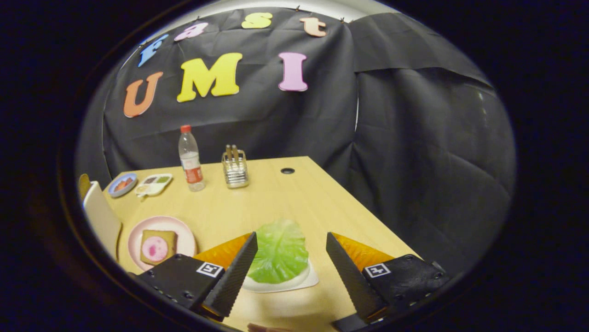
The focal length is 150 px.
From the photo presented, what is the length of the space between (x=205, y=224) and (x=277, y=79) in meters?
0.826

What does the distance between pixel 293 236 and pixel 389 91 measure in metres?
0.810

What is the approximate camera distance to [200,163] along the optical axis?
27.93 inches

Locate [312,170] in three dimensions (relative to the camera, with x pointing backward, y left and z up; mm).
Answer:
(-599, -54, -10)

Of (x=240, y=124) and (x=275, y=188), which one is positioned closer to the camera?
(x=275, y=188)

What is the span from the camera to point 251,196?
416 mm

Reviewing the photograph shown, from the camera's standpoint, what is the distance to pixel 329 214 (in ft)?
1.149

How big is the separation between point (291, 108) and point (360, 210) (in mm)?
704

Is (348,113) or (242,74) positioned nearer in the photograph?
(242,74)

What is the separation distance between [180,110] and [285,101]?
0.612 metres

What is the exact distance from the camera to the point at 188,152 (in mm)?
344

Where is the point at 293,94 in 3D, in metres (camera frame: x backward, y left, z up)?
(-0.747, 0.028, 0.486)

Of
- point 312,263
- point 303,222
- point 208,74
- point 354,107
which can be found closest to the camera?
point 312,263

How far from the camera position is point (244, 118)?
718 mm

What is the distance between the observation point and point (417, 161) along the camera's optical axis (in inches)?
19.37

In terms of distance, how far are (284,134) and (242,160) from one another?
46.7 centimetres

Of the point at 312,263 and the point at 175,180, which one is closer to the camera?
the point at 312,263

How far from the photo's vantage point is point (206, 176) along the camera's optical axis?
0.511 meters

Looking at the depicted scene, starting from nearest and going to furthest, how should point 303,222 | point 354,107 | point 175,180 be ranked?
point 303,222 → point 175,180 → point 354,107

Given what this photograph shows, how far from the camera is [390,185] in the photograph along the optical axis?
0.638 metres

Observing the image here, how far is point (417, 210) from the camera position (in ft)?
1.592

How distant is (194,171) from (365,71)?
1.024m

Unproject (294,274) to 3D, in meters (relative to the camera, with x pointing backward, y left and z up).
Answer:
(-0.167, 0.006, -0.182)
